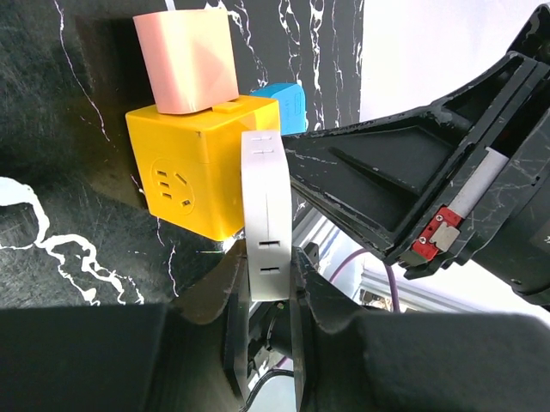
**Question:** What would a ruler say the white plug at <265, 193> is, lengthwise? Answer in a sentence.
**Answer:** In real life, the white plug at <265, 193> is about 7.1 cm long.

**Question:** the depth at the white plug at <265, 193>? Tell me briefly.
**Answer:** The white plug at <265, 193> sits 11.6 cm from the camera.

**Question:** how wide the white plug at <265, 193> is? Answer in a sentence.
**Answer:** Side to side, the width of the white plug at <265, 193> is about 1.7 cm.

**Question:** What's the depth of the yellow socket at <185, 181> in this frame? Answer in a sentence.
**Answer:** The camera's distance to the yellow socket at <185, 181> comes out to 15.8 cm.

